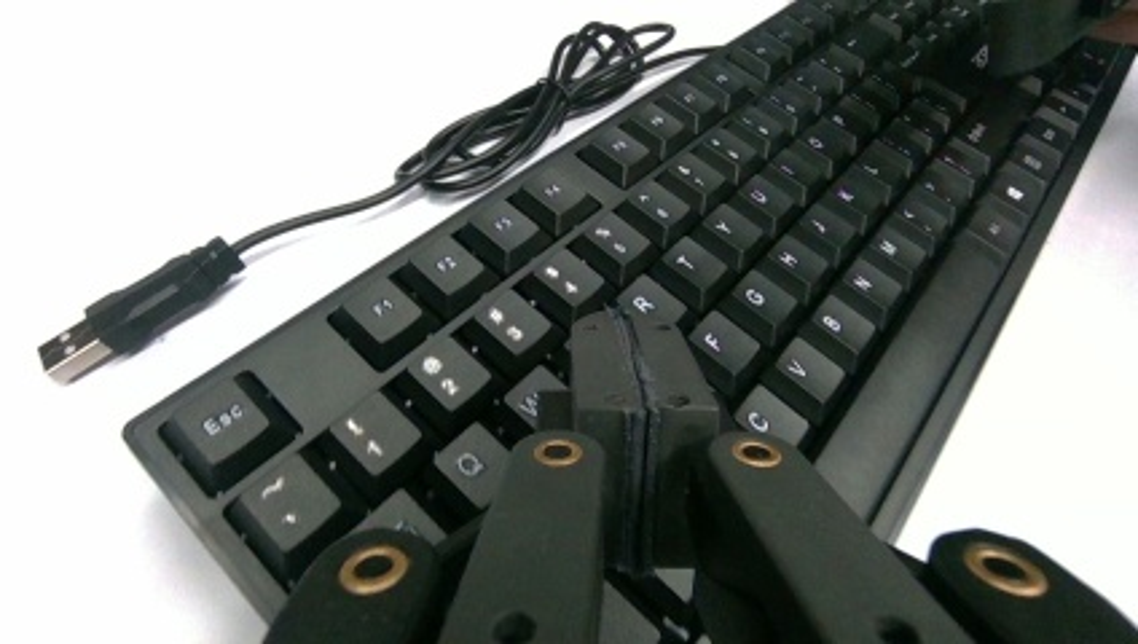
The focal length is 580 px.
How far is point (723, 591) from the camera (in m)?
0.064
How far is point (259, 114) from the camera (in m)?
0.191
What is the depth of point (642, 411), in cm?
7.2
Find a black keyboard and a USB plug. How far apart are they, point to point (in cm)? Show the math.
Black keyboard: at (803, 207), depth ≈ 17.4 cm
USB plug: at (157, 301), depth ≈ 13.6 cm
Offset across the image ≈ 17.0 cm
Depth offset = 17.4 - 13.6 = 3.8 cm
Straight-line distance = √(offset across the image² + depth offset²) = √(17.0² + 3.8²) = 17.4 cm
